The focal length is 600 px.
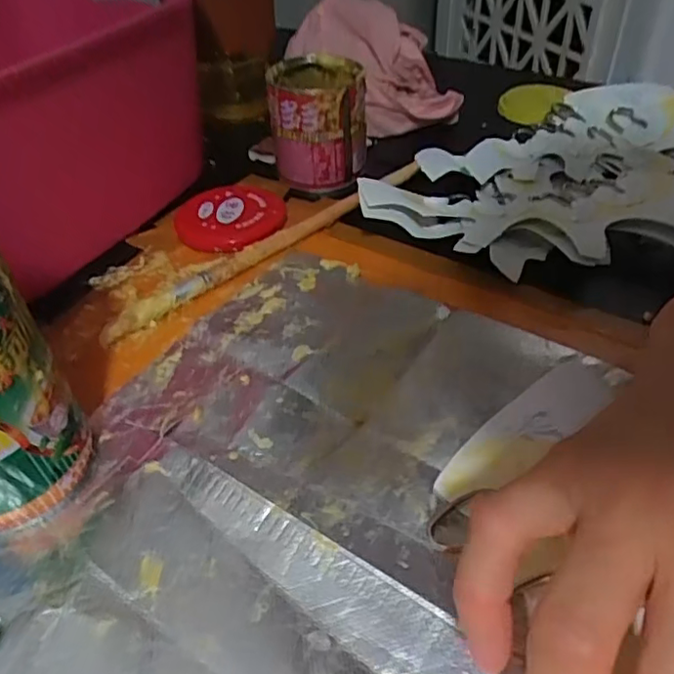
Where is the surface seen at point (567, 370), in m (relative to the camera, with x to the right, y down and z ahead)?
(0.106, 0.016, 0.279)

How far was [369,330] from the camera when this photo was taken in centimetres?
31.1

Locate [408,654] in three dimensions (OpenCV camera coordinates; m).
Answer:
(0.023, 0.103, 0.195)

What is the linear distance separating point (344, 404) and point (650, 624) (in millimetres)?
157

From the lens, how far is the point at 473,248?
33.2 centimetres

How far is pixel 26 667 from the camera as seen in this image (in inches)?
7.60

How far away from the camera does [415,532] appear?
22.6 cm

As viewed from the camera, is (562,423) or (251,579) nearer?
(251,579)

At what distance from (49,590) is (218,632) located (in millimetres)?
63

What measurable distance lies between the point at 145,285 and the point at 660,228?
0.289m

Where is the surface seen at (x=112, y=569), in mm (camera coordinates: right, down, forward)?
(-82, 85, 220)

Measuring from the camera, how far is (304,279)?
1.106 ft

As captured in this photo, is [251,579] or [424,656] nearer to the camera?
[424,656]

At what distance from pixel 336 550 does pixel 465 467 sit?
2.41 inches

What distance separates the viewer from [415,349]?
29.9 cm

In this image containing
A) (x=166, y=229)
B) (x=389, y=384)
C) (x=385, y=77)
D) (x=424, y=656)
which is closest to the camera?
(x=424, y=656)

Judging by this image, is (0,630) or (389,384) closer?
(0,630)

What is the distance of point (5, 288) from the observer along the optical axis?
0.653ft

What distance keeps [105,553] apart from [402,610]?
4.38 inches

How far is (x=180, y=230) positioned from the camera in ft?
1.214

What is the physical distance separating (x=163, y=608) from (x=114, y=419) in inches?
3.74

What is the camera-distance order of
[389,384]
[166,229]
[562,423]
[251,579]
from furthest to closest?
[166,229], [389,384], [562,423], [251,579]

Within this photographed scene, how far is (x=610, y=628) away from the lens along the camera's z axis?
135 millimetres
